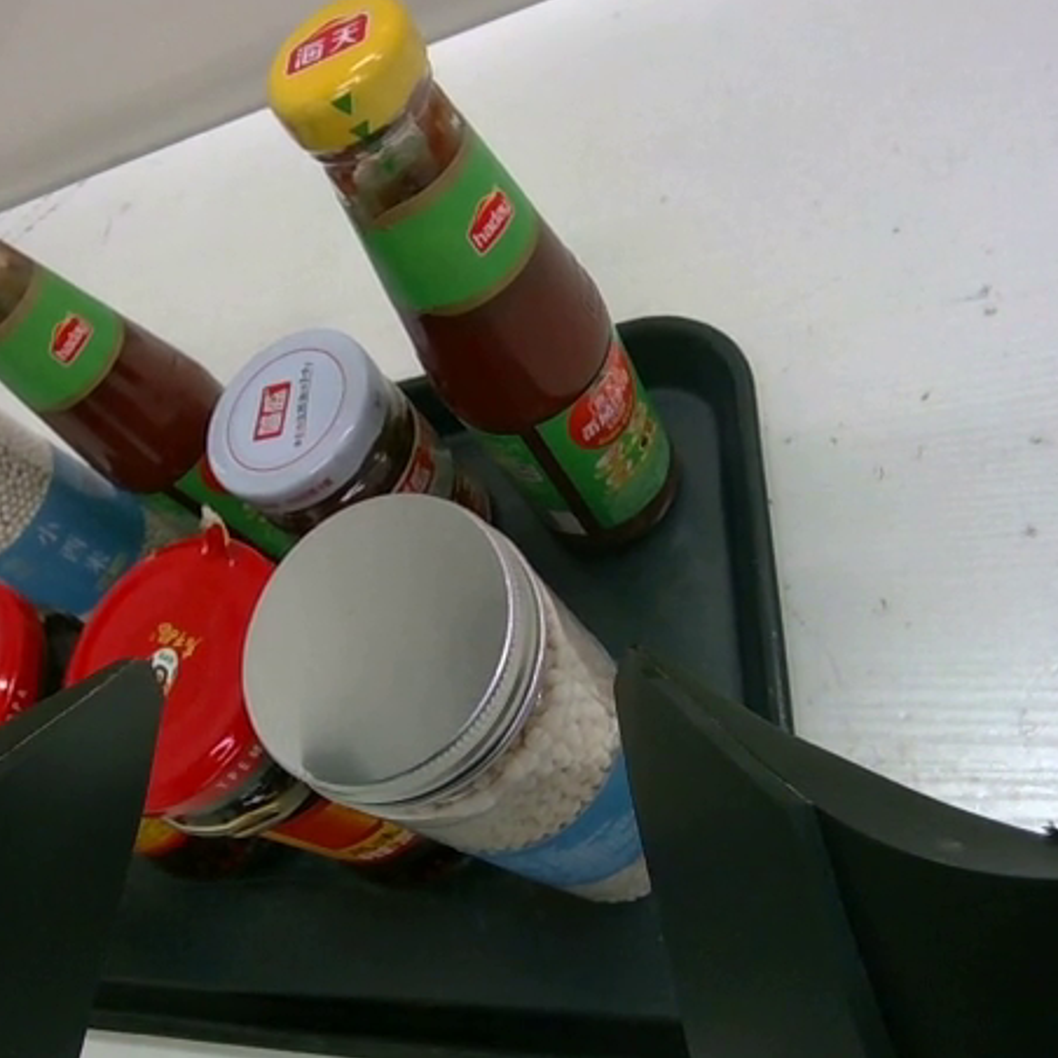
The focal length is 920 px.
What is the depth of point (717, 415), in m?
0.319
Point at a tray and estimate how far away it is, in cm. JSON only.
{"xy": [483, 970], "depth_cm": 27.8}
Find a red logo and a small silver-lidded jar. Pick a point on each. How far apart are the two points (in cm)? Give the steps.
Red logo: pixel (492, 214), depth ≈ 20.8 cm
Small silver-lidded jar: pixel (424, 682), depth ≈ 15.7 cm
Offset across the image ≈ 10.0 cm
Depth offset = 20.8 - 15.7 = 5.1 cm
Straight-line distance = √(offset across the image² + depth offset²) = √(10.0² + 5.1²) = 11.2 cm
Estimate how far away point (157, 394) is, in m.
0.299
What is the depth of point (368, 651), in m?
0.165
